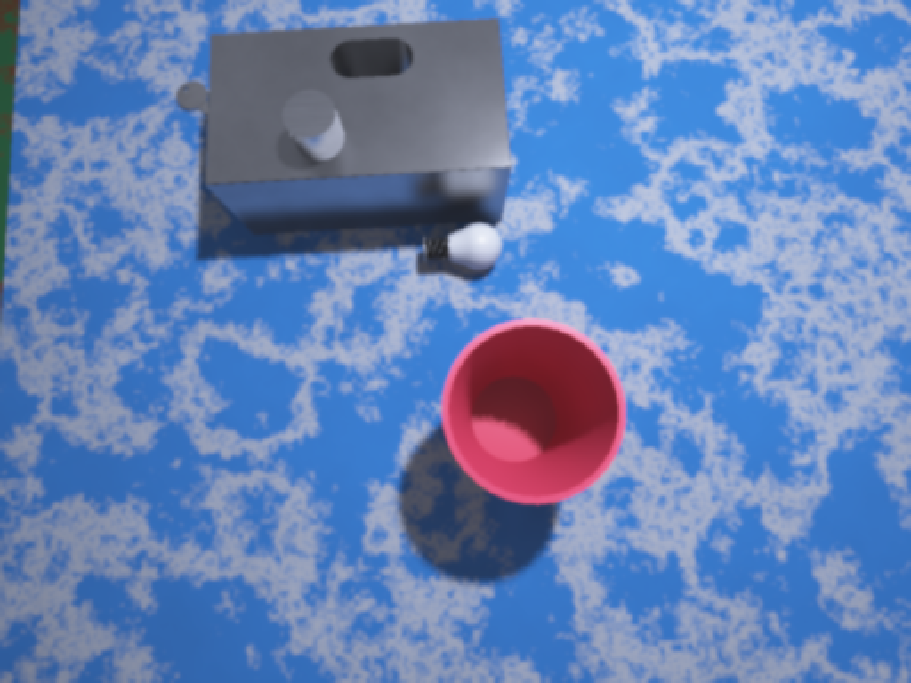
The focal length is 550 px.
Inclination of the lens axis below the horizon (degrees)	79
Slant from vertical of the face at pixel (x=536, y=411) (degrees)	90
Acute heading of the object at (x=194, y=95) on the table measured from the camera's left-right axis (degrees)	36
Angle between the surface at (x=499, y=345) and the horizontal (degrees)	82
